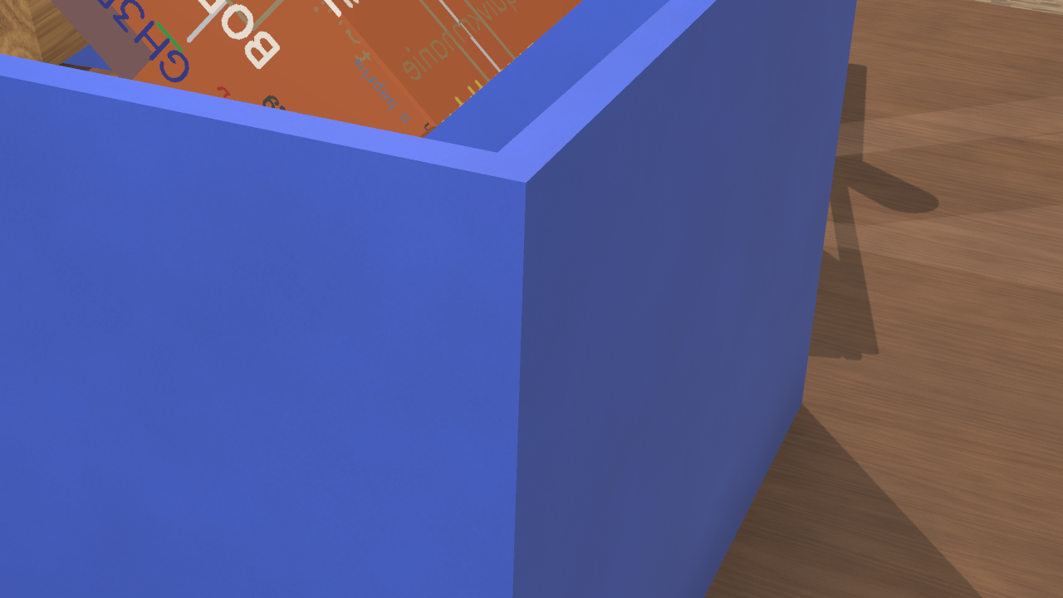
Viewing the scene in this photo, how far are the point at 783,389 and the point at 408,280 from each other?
0.307 metres

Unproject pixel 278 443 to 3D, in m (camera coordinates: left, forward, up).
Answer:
(0.053, 0.325, -0.030)

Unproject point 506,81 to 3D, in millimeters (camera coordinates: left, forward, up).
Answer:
(10, 601, 84)

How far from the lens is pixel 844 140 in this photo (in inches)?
33.96

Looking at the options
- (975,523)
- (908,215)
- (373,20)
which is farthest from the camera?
(908,215)

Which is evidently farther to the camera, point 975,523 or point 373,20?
point 975,523

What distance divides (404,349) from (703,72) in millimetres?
115

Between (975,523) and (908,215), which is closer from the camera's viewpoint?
(975,523)

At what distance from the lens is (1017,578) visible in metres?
0.530

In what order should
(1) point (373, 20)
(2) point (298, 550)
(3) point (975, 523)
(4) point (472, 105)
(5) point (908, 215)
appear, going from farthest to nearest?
(5) point (908, 215), (4) point (472, 105), (3) point (975, 523), (1) point (373, 20), (2) point (298, 550)

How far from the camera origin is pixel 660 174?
35.5cm

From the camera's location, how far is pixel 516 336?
28.9 centimetres

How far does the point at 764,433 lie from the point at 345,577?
254 mm

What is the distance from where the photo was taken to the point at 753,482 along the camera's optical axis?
1.831ft

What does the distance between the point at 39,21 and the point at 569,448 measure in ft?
1.076

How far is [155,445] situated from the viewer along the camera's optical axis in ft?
1.117

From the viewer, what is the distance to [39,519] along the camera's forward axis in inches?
14.45

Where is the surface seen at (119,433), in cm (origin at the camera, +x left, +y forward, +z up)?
(9.1, 34.3, -3.0)

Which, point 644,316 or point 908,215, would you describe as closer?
point 644,316

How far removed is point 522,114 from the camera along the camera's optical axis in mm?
604

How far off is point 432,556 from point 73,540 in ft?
0.319

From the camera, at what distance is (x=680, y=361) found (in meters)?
0.412

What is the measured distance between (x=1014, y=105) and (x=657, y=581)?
0.570 metres
